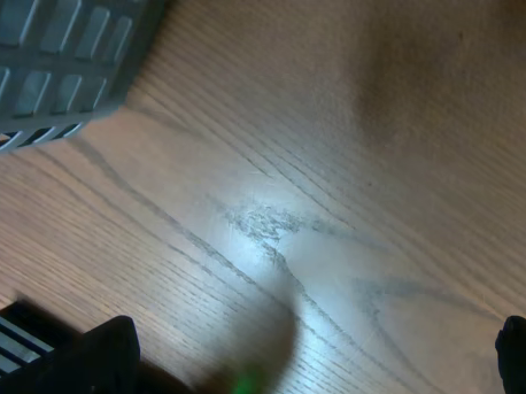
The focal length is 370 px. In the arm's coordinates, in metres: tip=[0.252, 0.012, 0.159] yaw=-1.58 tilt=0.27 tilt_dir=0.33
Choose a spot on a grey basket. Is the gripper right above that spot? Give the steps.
Grey basket: at (44, 55)
Spot straight below the gripper: (335, 208)
Gap right in the picture ≈ -0.122 m
Gap up in the picture ≈ 0.083 m
Picture right, in the arm's axes = (cos(yaw), sin(yaw)) = (cos(-1.58), sin(-1.58)) = (-0.009, -1.000)
Picture up, in the arm's axes = (-sin(yaw), cos(yaw)) = (1.000, -0.009)
Move = gap right × picture right + gap up × picture up = -0.122 × (-0.009, -1.000) + 0.083 × (1.000, -0.009) = (0.084, 0.121) m
New position = tip + move = (0.252, 0.012) + (0.084, 0.121) = (0.336, 0.133) m
Length of the move = √(0.084² + 0.121²) = 0.147 m
Lined up (within 0.02 m)? 0.147 ≥ 0.02, so no
